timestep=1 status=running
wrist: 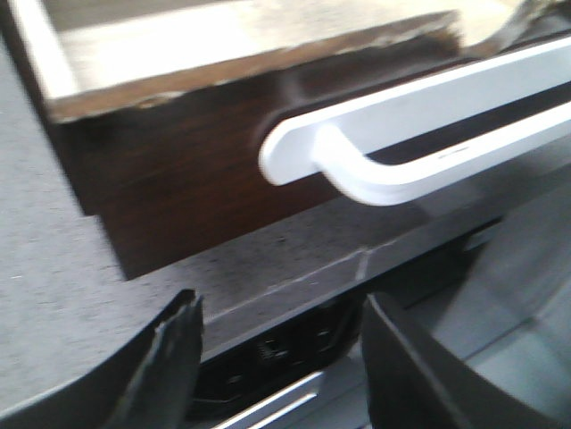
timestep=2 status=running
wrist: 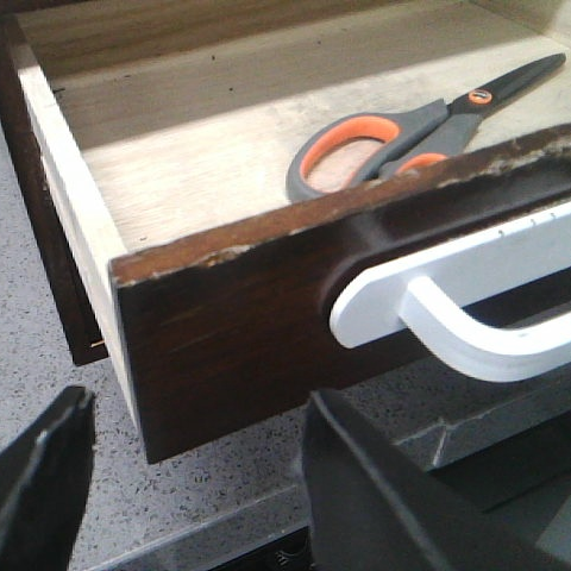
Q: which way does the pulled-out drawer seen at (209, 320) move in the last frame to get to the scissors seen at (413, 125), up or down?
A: Up
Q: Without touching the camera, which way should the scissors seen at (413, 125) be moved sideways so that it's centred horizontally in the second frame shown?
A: Left
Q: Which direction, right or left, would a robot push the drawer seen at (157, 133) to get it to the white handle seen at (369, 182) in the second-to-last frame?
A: Right
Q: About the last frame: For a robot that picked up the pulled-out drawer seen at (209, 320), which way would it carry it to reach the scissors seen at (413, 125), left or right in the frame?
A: Right
